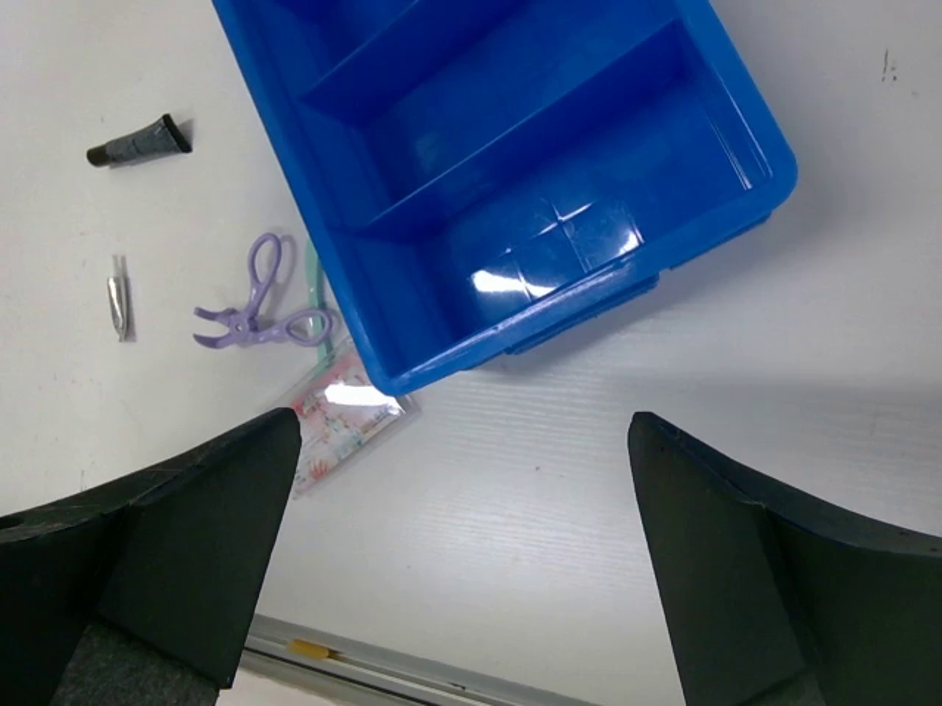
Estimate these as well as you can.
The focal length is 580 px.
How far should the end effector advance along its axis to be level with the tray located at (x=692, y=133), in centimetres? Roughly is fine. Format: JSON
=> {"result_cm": 19}
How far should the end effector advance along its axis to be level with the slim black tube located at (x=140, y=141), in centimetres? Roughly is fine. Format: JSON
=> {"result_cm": 31}
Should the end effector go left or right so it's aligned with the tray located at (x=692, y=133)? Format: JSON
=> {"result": "right"}
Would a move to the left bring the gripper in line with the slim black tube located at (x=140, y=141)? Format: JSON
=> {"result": true}
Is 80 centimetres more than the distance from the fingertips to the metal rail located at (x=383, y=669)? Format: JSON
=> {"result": true}
